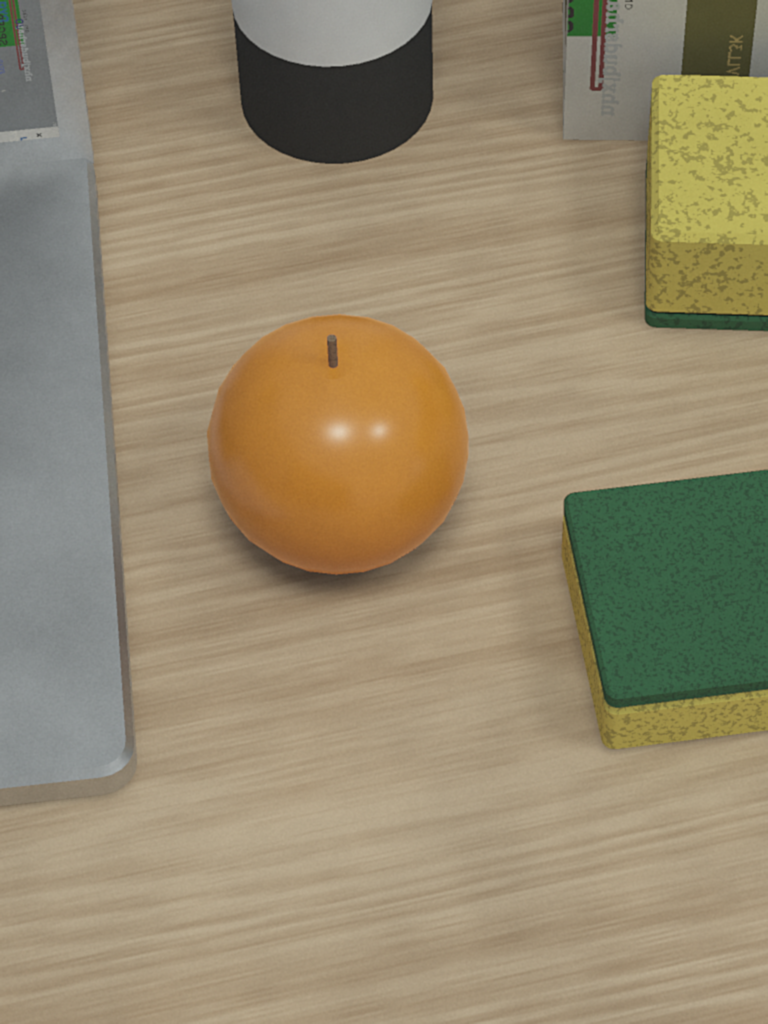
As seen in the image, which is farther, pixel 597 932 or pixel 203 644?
pixel 203 644

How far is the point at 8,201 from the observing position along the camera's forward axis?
0.81 m

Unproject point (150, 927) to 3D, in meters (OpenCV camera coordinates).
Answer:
(-0.057, 0.102, 0.669)

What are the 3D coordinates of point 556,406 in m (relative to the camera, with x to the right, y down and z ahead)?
(0.049, -0.030, 0.769)

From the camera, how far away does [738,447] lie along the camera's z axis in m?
0.76

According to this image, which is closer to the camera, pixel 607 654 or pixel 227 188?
pixel 607 654

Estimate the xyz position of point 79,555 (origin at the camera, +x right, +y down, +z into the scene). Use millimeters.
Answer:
(-81, 12, 725)

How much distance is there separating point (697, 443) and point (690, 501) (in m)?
0.05

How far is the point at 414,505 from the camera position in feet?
2.29

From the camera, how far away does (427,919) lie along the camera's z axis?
66.8cm

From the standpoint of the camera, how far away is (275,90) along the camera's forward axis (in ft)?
2.67

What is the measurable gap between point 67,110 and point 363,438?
0.18 m

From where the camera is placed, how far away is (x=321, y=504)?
2.267ft

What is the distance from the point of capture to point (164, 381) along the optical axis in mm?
778

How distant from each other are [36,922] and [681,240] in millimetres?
258

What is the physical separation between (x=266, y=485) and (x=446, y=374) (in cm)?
5.9

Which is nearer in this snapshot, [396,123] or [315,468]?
[315,468]

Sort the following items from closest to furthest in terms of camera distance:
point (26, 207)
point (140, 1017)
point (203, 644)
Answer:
point (140, 1017)
point (203, 644)
point (26, 207)

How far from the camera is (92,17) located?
0.87 metres

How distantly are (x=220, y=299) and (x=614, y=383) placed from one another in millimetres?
118

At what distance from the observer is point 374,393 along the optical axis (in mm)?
692

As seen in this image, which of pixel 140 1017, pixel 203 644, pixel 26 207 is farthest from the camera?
pixel 26 207

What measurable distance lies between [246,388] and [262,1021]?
0.16m
